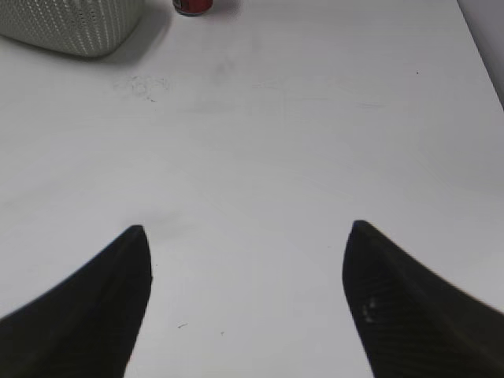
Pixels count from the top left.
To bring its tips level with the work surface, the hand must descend 0.20 metres.
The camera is 0.31 metres above the work surface.
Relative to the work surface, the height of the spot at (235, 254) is 0.00 metres.
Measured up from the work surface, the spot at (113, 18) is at 0.05 metres.
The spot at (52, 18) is 0.06 metres above the work surface.
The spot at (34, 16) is 0.05 metres above the work surface.
